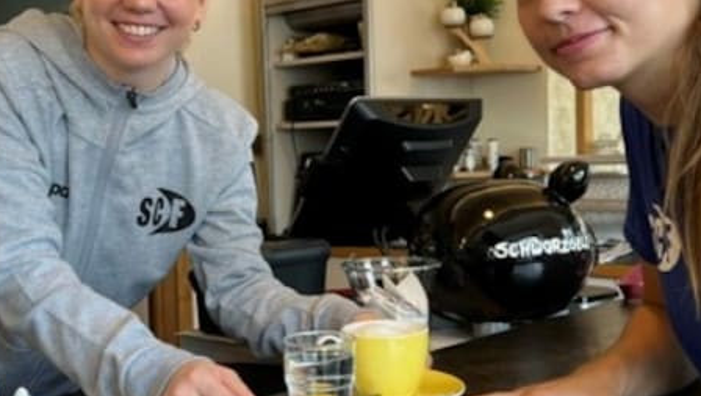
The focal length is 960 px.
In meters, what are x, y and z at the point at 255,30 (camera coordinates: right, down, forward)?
(-0.44, -0.78, 4.44)

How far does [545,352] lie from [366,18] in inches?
115

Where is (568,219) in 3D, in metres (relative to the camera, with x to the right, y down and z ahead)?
(0.30, 0.03, 1.31)

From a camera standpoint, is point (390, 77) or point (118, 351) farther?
point (390, 77)

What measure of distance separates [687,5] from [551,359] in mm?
432

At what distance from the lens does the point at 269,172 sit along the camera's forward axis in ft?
14.6

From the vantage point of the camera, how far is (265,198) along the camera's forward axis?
4500 mm

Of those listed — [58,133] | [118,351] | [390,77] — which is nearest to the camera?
[118,351]

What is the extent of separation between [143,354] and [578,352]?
51cm

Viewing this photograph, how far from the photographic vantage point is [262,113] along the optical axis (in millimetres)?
4438

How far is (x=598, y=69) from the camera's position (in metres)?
0.92

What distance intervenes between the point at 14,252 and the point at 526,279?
2.08 ft

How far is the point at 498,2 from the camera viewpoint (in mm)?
4085

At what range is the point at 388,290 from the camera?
108cm

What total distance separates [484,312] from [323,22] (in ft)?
10.5

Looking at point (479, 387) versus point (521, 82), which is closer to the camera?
point (479, 387)

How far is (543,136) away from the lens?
4.06m

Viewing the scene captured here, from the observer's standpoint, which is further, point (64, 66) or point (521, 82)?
point (521, 82)

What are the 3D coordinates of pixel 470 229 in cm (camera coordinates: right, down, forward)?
(16, 4, 126)

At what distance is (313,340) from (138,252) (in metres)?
0.61

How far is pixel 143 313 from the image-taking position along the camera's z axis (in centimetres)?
377

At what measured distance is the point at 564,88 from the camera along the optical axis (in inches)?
161

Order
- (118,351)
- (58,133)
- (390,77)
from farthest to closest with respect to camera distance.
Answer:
1. (390,77)
2. (58,133)
3. (118,351)
